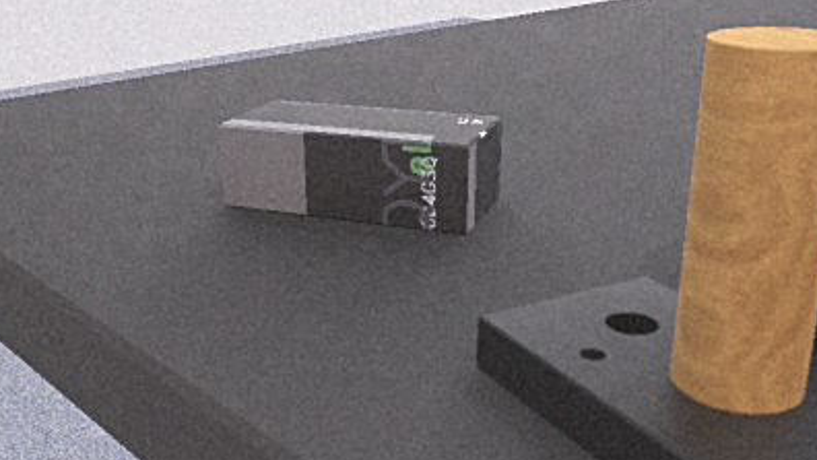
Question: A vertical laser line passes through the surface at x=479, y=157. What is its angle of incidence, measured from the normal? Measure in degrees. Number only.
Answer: 90

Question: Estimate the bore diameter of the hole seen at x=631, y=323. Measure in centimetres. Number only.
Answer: 1.0

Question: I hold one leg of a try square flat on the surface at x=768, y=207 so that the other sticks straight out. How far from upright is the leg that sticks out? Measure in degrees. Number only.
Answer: 90

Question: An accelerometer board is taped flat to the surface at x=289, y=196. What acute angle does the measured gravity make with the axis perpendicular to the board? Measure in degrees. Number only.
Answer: 90

